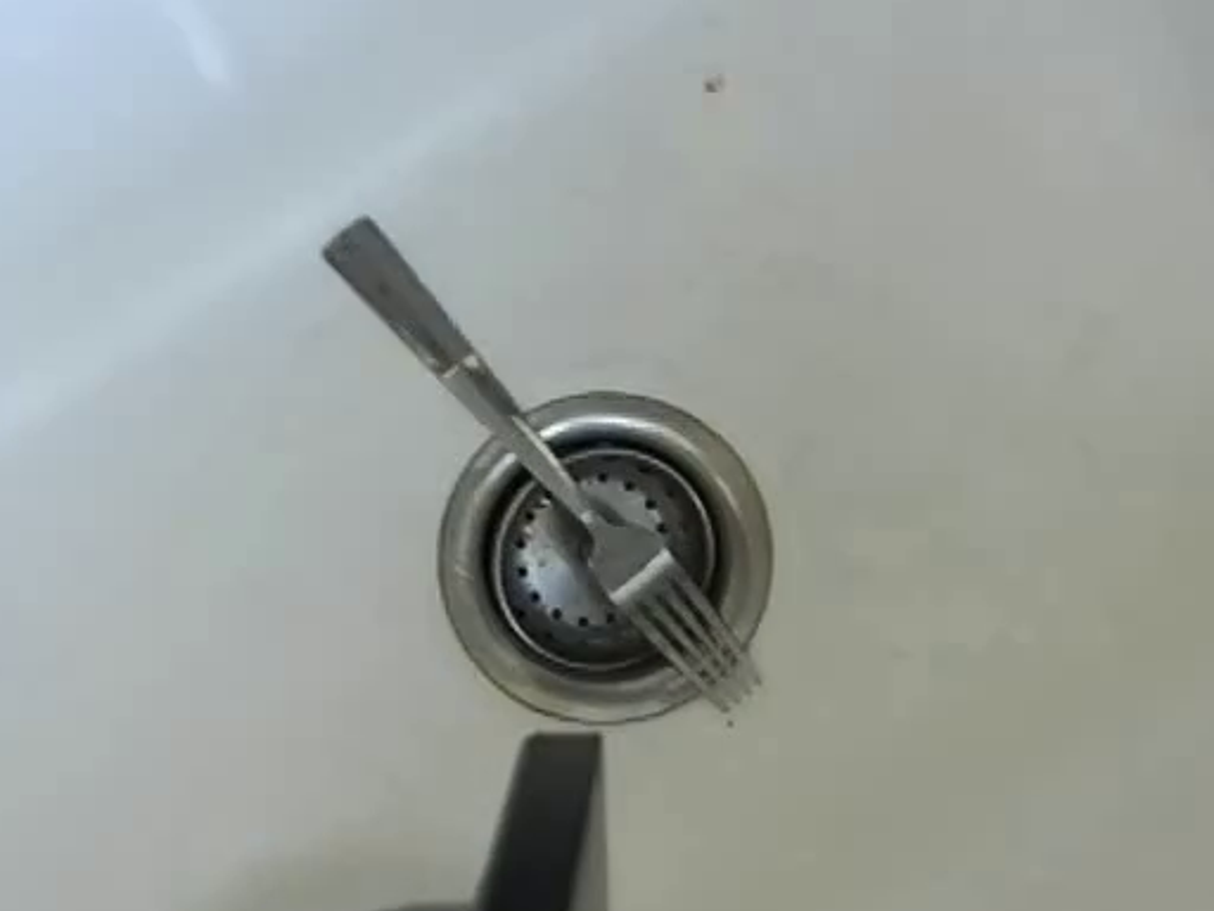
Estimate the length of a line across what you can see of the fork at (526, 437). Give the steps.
Actual size ≈ 20.6 cm
Endpoints: (348, 224), (743, 698)
Size in the image = √((743 - 348)² + (698 - 224)²) = 617 px
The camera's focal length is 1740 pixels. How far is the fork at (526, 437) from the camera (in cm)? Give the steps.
Distance = focal length · actual size / size in the image = 1740 · 20.6 / 617 = 58.1 cm
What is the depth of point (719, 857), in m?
0.603
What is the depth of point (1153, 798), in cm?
61.4
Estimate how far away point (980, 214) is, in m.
0.597
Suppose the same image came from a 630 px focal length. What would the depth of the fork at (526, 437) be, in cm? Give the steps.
Distance = focal length · actual size / size in the image = 630 · 20.6 / 617 = 21.0 cm
